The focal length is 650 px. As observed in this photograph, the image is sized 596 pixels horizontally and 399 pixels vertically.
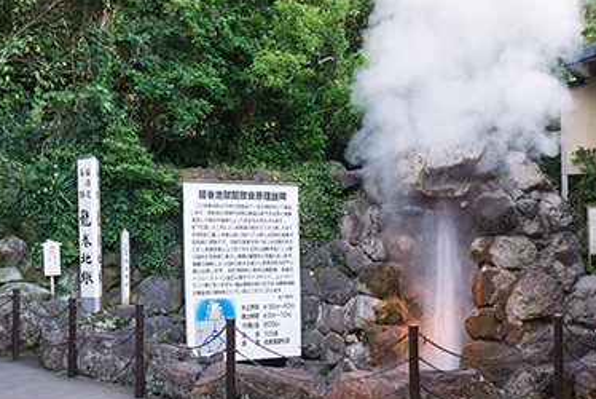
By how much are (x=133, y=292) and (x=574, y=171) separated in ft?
32.4

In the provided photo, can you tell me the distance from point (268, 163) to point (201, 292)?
6.47 metres

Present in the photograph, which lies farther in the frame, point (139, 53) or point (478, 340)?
point (139, 53)

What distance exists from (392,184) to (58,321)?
706 centimetres

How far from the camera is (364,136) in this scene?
618 inches

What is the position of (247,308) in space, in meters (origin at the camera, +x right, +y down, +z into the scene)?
(-0.81, 1.84, 10.78)

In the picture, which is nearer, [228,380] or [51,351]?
[228,380]

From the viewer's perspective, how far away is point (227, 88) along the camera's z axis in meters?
15.5

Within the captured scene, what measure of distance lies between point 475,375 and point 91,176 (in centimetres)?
758

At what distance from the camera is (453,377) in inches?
267

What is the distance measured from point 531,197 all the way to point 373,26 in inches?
254

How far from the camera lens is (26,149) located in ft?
45.1

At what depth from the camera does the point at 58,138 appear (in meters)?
13.8

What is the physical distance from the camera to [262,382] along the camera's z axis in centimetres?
725

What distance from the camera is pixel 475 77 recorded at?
13.9 meters

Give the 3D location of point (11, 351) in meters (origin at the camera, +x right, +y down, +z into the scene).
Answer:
(-4.75, 2.59, 11.26)

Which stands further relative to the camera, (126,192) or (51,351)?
(126,192)

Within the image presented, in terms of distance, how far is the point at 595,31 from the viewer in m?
18.7

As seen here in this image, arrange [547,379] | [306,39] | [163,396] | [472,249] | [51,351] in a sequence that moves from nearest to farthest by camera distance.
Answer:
[547,379] < [163,396] < [51,351] < [472,249] < [306,39]

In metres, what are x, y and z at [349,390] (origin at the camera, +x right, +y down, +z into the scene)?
(0.56, 2.03, 6.68)

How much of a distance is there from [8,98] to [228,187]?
6127 mm

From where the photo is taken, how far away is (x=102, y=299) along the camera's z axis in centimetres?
1282

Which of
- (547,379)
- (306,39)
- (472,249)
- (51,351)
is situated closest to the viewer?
(547,379)
